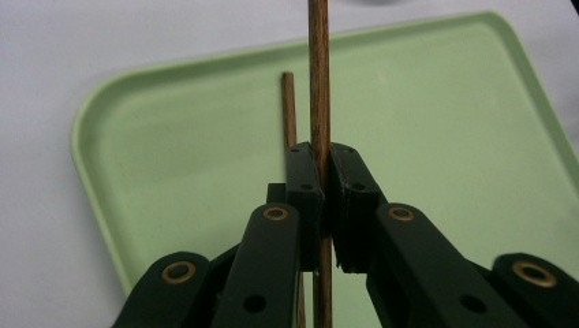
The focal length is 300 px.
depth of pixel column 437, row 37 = 25.5 cm
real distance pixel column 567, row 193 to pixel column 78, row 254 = 39.7 cm
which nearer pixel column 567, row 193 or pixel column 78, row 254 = pixel column 78, row 254
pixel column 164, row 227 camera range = 13.3 cm
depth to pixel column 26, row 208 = 11.8 cm
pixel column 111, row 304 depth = 12.2 cm
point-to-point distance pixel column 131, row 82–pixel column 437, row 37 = 24.5 cm
